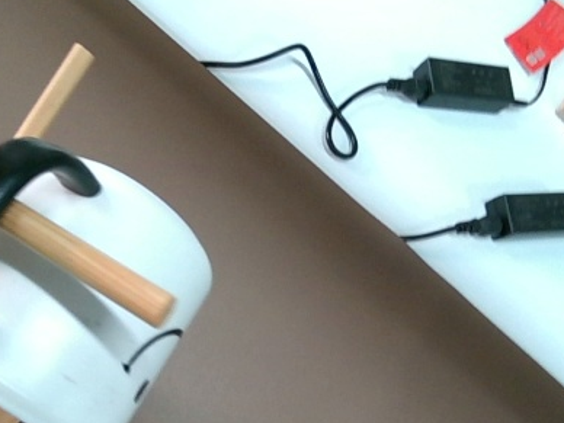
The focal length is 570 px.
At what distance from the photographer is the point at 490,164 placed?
2.196ft

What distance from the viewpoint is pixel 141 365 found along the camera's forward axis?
7.48 inches

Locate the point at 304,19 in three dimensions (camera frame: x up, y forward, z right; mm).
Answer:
(205, 636, 22)

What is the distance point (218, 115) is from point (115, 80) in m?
0.101

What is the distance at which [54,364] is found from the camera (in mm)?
164

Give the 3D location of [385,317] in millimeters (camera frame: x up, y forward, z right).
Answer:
(-103, 548, 99)

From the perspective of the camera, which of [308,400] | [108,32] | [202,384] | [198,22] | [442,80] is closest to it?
[202,384]

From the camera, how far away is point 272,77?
598 mm

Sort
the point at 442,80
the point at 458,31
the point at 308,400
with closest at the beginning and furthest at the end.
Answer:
the point at 308,400
the point at 442,80
the point at 458,31

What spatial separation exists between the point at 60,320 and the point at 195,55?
1.466 feet

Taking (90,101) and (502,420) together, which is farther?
(502,420)

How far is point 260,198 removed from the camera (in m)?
0.537

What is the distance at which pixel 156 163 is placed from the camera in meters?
0.509

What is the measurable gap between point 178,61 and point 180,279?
0.392 m

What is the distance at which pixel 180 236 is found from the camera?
0.202 metres

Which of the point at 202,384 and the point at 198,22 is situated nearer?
the point at 202,384

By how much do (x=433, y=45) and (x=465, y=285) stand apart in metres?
0.281

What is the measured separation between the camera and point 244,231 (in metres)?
0.520

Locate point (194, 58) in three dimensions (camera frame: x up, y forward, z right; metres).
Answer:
(0.147, 0.557, -0.086)

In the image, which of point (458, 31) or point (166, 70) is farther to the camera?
point (458, 31)

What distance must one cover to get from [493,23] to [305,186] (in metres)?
0.357

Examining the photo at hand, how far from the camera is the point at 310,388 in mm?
497

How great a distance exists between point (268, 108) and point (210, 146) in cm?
8.5
